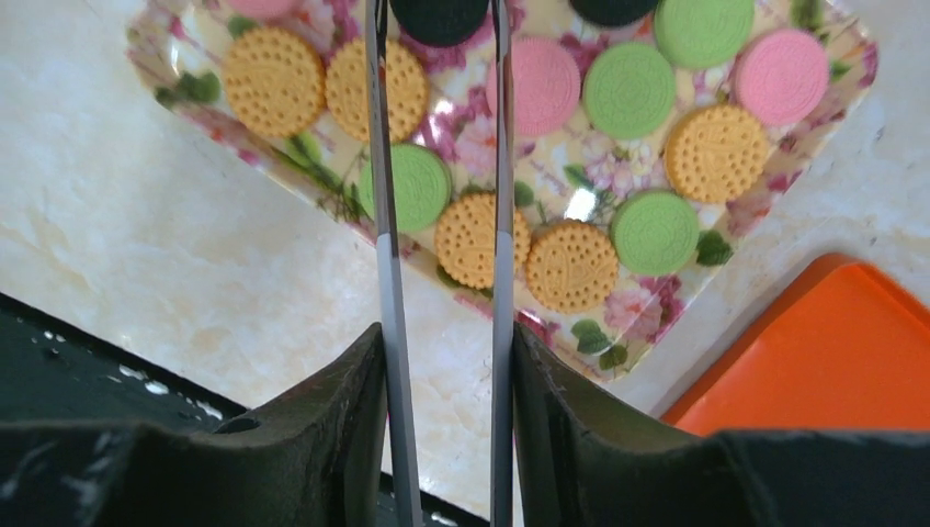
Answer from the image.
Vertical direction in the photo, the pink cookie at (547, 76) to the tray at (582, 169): down.
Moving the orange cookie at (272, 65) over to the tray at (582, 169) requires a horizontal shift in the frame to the right.
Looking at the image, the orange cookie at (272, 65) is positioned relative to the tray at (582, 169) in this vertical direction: up.
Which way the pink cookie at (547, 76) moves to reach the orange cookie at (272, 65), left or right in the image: left.
